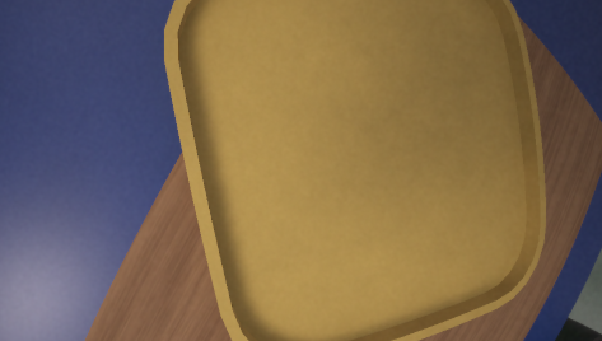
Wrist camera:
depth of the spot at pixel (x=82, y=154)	20.4 cm
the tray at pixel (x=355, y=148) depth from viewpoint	24.3 cm
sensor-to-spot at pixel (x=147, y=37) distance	21.2 cm
